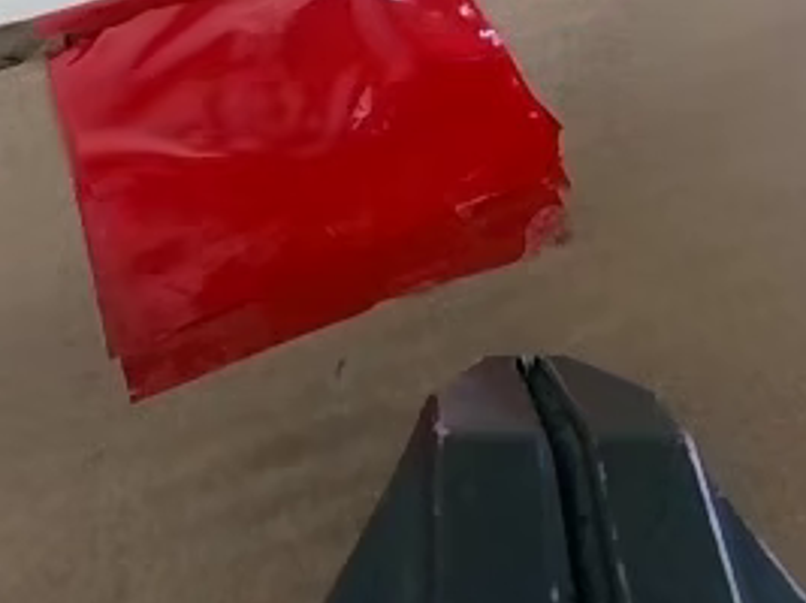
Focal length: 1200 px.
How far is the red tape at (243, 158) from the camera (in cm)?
12.4
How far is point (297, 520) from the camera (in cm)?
10.0
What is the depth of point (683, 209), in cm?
11.7
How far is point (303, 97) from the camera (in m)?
0.13
